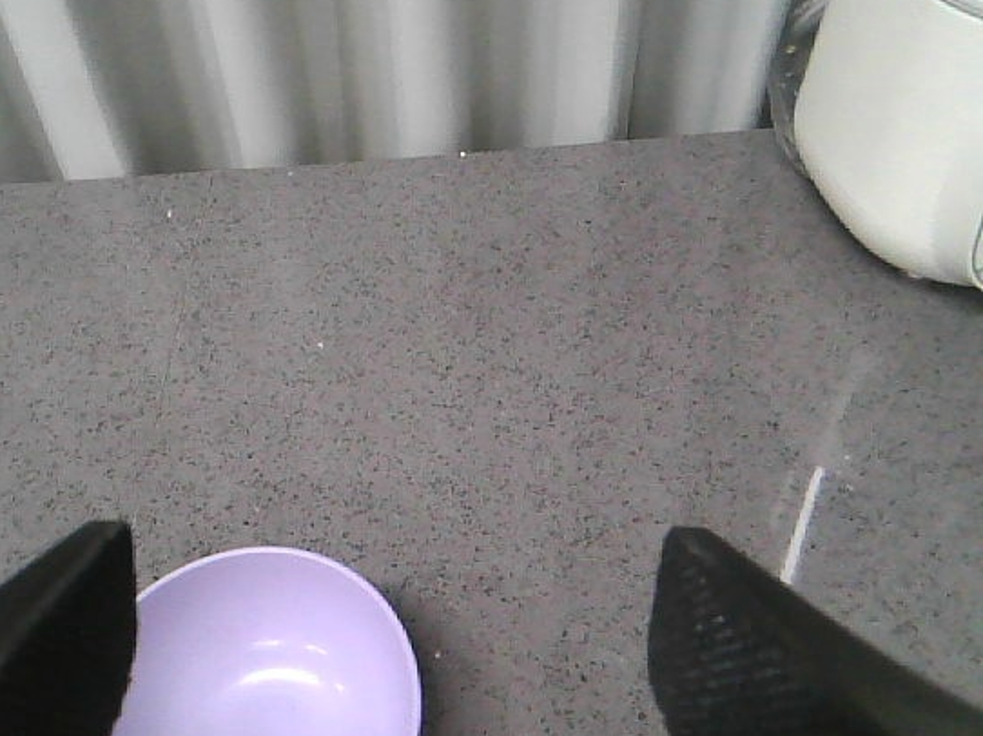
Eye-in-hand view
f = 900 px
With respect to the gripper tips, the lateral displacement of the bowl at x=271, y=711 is 0.053 meters left.
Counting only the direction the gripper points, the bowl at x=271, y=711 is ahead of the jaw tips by 0.200 meters.
